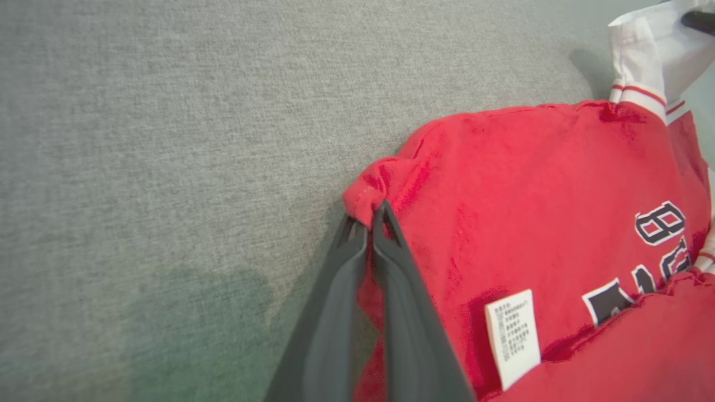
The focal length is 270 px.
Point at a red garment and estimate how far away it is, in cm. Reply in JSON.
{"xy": [547, 196], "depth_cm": 15.6}
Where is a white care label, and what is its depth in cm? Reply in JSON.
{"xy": [510, 311], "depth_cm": 11.0}
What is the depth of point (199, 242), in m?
0.093
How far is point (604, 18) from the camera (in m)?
0.321
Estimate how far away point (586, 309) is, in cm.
14.1
